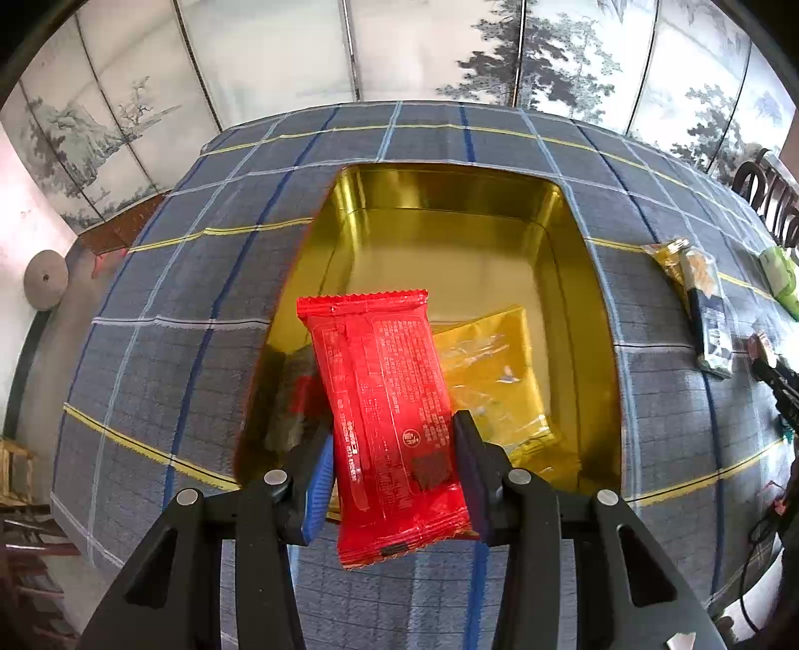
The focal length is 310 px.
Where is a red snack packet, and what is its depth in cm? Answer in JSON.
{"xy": [400, 495], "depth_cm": 9.8}
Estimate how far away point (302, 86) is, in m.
0.690
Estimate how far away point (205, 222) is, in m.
0.278
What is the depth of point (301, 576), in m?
0.128
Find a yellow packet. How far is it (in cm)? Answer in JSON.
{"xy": [484, 355], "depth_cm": 13.9}
